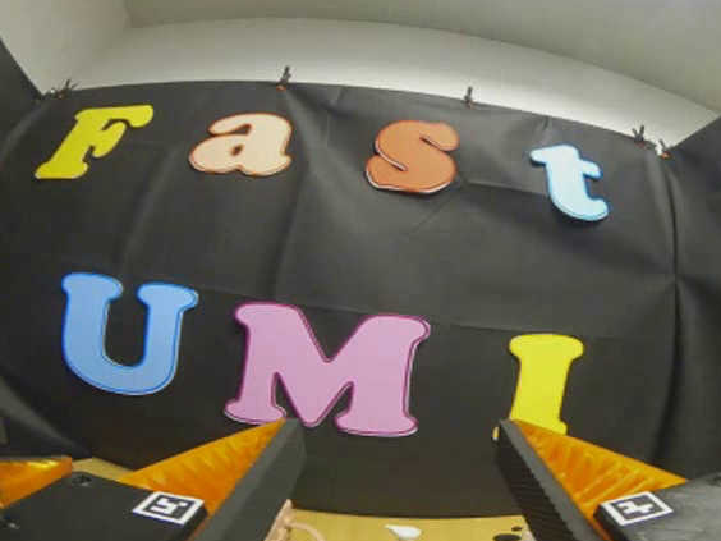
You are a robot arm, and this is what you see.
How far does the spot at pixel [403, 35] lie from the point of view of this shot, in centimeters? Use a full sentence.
The distance between the lens and the spot at pixel [403, 35] is 141.8 centimeters.

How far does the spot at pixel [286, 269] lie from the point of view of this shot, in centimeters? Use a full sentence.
The distance between the lens and the spot at pixel [286, 269] is 73.0 centimeters.

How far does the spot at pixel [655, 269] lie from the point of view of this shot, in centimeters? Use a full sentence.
The distance between the lens and the spot at pixel [655, 269] is 72.7 centimeters.

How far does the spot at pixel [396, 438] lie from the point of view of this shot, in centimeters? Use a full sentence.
The distance between the lens and the spot at pixel [396, 438] is 65.9 centimeters.

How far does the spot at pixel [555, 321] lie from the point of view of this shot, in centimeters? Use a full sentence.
The distance between the lens and the spot at pixel [555, 321] is 70.4 centimeters.

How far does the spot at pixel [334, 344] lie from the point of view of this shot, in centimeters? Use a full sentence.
The distance between the lens and the spot at pixel [334, 344] is 69.6 centimeters.

